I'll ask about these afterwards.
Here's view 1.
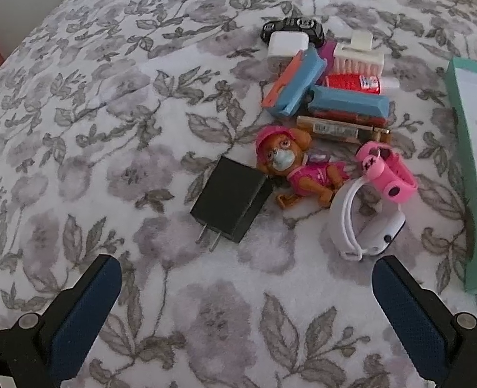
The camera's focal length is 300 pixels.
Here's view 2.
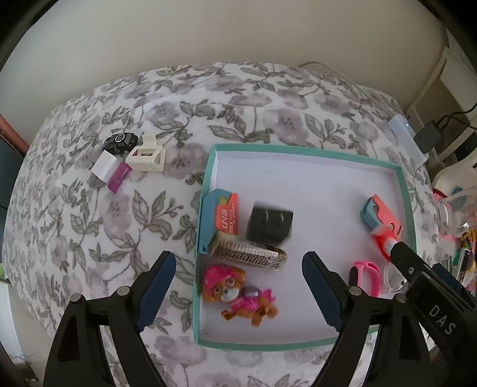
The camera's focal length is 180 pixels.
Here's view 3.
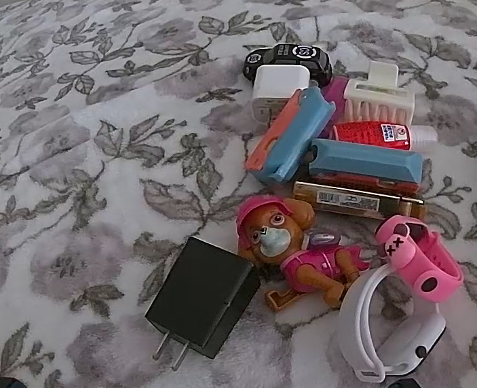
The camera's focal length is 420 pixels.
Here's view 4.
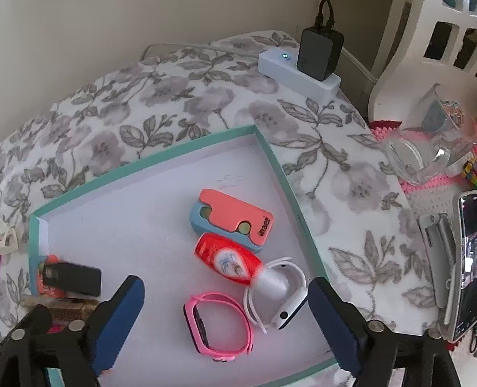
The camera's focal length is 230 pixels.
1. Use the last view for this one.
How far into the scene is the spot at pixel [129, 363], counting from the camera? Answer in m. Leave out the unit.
0.155
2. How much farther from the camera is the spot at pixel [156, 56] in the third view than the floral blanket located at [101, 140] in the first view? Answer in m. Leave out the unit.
0.111
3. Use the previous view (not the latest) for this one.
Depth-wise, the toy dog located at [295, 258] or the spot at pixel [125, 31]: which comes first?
toy dog located at [295, 258]
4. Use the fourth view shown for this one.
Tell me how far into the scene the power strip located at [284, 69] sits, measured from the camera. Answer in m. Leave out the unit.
0.277
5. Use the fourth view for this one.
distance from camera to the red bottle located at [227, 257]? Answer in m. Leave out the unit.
0.169
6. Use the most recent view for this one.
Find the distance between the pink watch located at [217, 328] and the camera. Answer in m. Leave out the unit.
0.172
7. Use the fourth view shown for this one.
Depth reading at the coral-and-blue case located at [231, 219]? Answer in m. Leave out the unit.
0.194
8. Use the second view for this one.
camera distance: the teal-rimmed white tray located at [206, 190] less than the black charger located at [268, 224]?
no
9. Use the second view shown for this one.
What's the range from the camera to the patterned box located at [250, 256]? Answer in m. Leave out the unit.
0.169
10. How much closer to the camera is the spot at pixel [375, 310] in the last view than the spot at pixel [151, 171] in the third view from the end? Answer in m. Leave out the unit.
0.073
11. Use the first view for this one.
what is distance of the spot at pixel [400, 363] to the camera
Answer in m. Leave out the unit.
0.161
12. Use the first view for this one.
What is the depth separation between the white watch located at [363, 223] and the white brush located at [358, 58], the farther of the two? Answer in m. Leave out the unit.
0.035
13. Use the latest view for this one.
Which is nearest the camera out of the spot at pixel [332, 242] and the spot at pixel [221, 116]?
spot at pixel [332, 242]
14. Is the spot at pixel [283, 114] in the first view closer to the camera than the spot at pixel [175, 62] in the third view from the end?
yes
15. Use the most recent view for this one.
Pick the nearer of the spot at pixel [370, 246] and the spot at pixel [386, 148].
spot at pixel [370, 246]
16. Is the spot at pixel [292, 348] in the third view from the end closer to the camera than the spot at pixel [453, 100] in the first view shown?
yes
